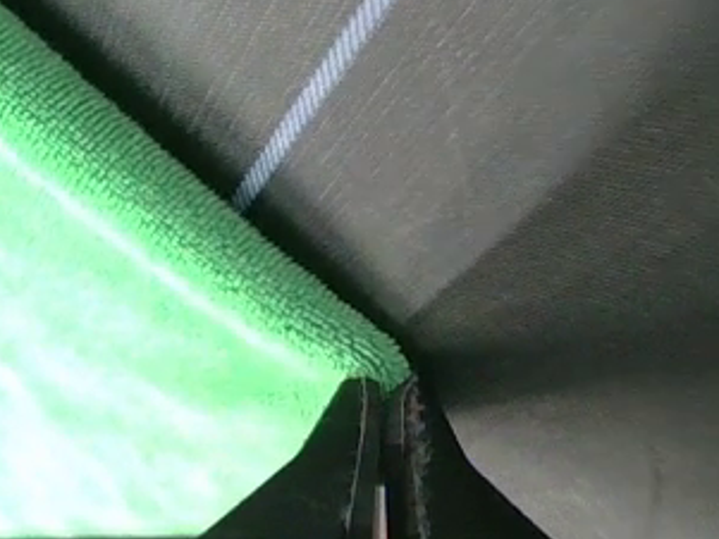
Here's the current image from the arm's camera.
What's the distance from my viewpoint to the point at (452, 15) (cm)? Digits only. 10.5
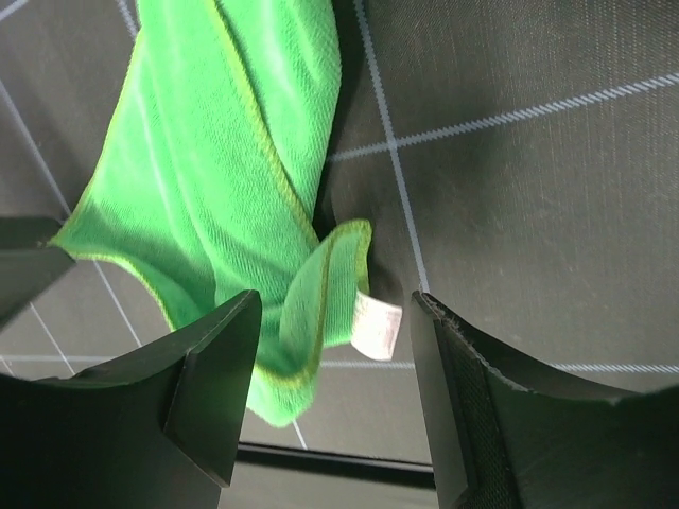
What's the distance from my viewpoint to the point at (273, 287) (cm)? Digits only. 19.1
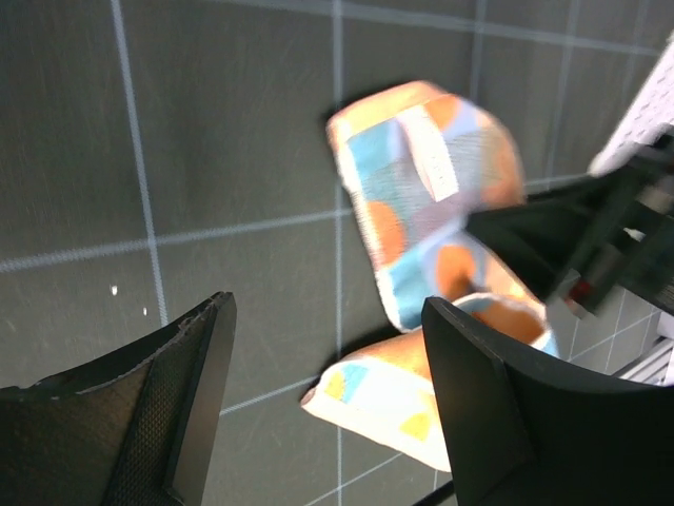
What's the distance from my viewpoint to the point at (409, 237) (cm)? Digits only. 27.7
